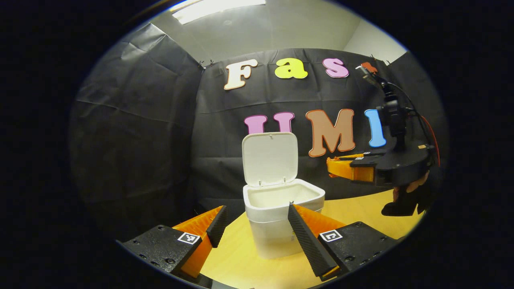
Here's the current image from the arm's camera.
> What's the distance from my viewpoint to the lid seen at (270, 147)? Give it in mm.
406 mm
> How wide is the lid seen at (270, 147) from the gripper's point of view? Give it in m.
0.190 m
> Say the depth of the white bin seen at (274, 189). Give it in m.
0.416 m
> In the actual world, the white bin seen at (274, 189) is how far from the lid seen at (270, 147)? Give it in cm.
16.5 cm
